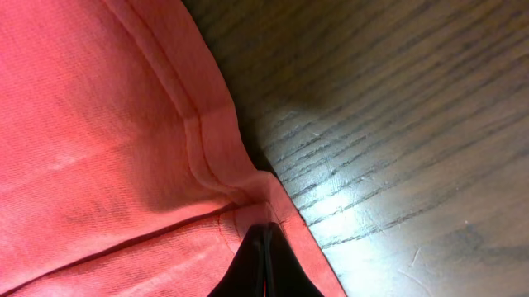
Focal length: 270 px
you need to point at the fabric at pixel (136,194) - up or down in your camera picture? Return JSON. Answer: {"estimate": "up"}
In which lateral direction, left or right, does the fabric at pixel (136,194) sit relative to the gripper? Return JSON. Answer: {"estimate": "left"}
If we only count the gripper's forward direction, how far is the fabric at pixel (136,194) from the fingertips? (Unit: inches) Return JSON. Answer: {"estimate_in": 0.4}
